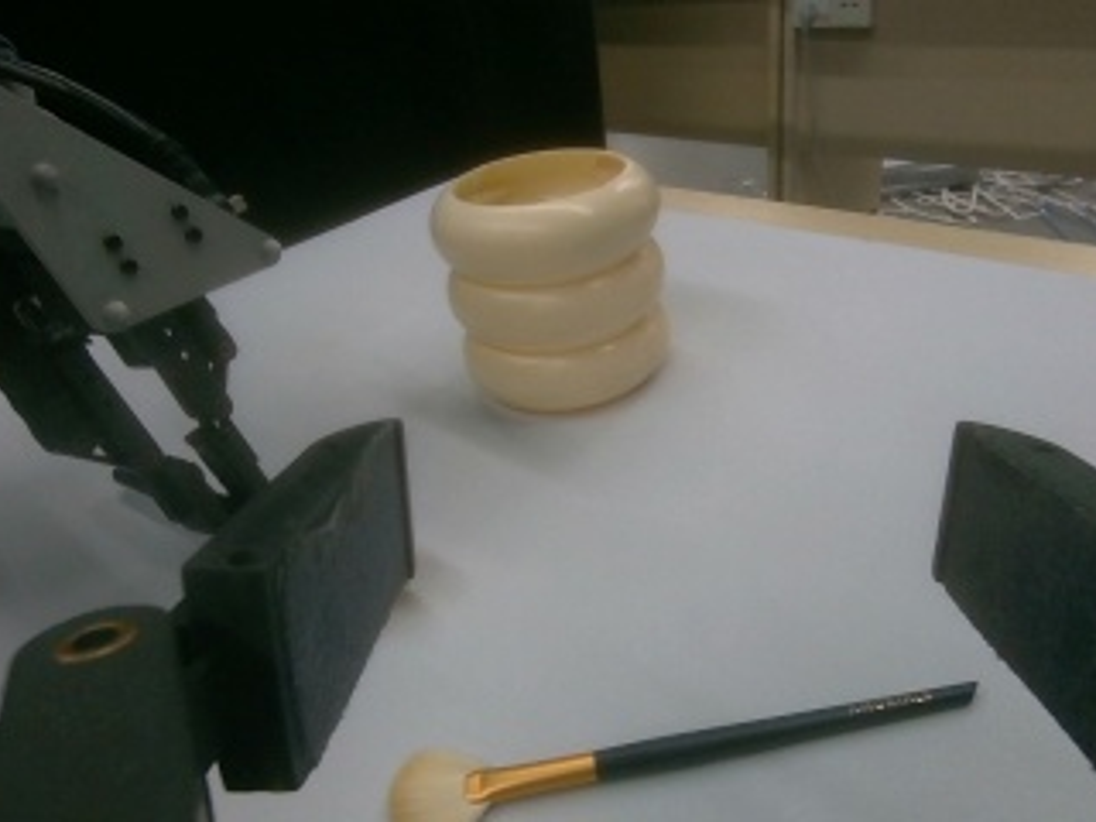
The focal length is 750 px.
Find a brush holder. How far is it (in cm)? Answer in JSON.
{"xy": [542, 220], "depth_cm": 29.6}
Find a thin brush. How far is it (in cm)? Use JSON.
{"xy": [446, 789], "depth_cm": 19.7}
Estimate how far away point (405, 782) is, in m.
0.201
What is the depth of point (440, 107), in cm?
95.4
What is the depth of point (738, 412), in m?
0.335
